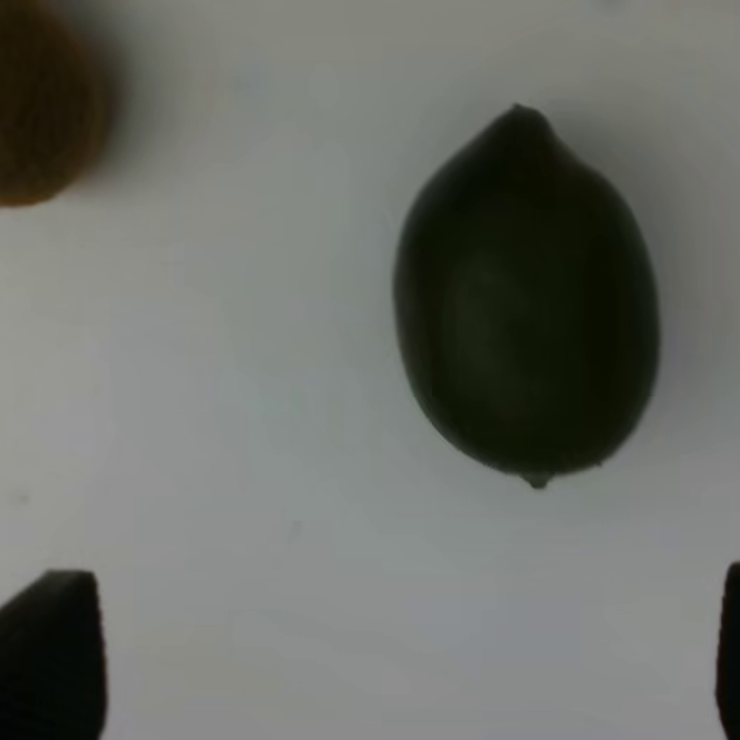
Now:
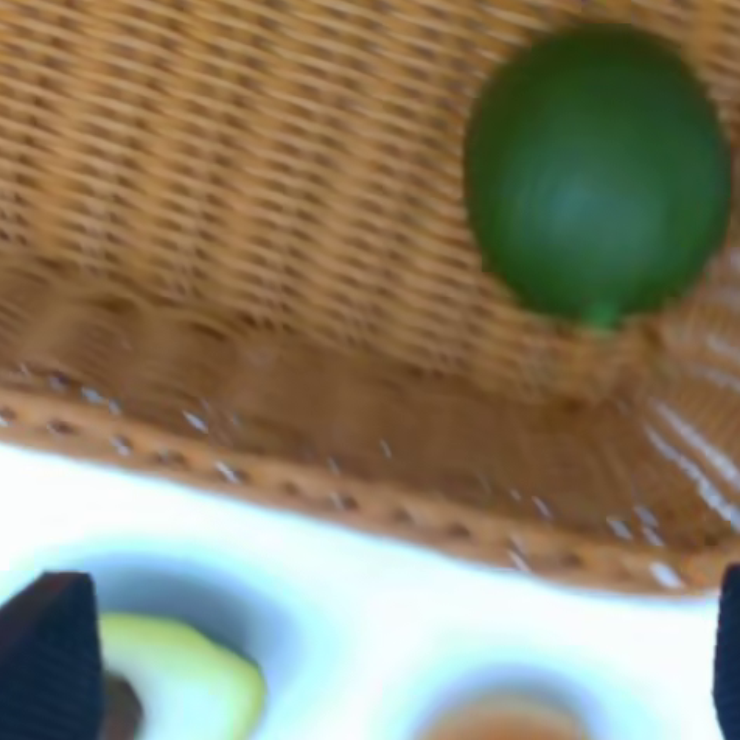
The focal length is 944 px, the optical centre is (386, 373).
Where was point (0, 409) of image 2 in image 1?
out of view
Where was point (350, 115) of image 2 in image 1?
out of view
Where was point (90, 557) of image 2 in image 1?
out of view
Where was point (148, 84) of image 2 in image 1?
out of view
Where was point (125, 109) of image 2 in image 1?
out of view
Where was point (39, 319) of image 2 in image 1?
out of view
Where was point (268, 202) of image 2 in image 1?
out of view
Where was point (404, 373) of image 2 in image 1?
out of view
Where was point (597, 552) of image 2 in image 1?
out of view
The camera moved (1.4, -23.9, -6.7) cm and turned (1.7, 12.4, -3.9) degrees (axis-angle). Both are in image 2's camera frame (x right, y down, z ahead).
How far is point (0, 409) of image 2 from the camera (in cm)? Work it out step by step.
In image 1: out of view, so can't triangulate
Depth by eye ~ 19.0 cm
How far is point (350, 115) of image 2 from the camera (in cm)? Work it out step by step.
In image 1: out of view, so can't triangulate
Depth by eye ~ 23.1 cm
